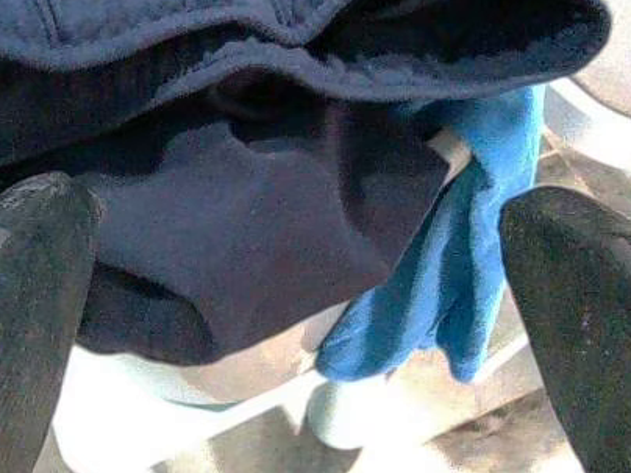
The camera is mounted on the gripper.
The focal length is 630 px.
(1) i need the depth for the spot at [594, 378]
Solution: ~3.3 in.
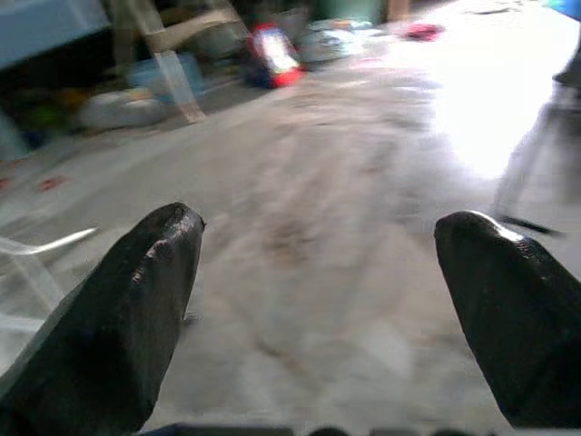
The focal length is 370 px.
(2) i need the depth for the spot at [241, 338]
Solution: ~33.3 in.
